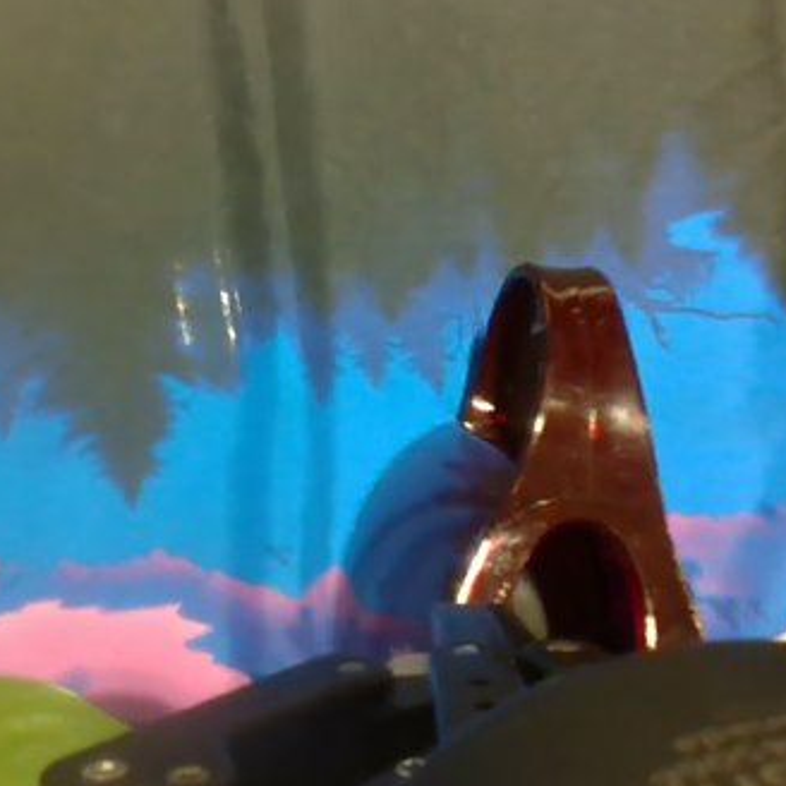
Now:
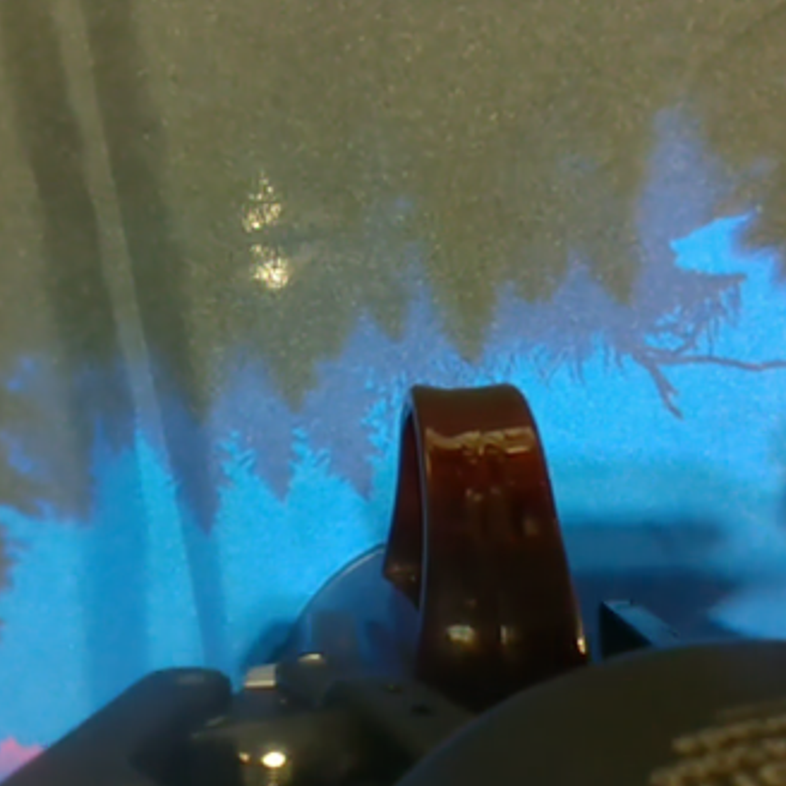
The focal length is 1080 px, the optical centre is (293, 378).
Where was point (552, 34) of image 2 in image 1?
[592, 74]
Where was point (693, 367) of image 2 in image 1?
[679, 315]
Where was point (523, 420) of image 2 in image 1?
[607, 285]
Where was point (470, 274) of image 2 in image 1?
[526, 235]
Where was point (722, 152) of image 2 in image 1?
[706, 166]
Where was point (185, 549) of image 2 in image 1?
[305, 418]
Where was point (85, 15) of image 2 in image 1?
[264, 28]
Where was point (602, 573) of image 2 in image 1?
hidden
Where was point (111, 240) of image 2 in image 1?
[269, 188]
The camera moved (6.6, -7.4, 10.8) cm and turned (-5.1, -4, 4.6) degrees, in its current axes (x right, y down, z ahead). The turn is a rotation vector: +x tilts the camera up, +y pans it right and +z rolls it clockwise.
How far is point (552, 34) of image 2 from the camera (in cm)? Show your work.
In image 1: (592, 74)
Lens distortion: small
With the camera's turn undone = (592, 74) rotated by (5.1, 4, -4.6) degrees = (655, -68)
Shift in x = 655 − 552 = 103 px
Pixels from centre = 655 − 293 = 362 px
Depth = (focal length × move right − pixels from centre × move ahead) ÷ shift = (1080 × 6.6 − 362 × 10.8) ÷ 103 = (7128 − 3909.6) ÷ 103 = 3218.4 ÷ 103 = 31.2 cm
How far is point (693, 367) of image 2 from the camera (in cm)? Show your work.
In image 1: (679, 315)
Lens distortion: small
With the camera's turn undone = (679, 315) rotated by (5.1, 4, -4.6) degrees = (760, 179)
Shift in y = 179 − 367 = -188 px
Pixels from centre = 179 − 378 = -199 px
Depth = (focal length × move down − pixels from centre × move ahead) ÷ shift = (1080 × (-7.4) − (-199) × 10.8) ÷ (-188) = (-7992 − (-2149.2)) ÷ (-188) = -5842.8 ÷ (-188) = 31.1 cm
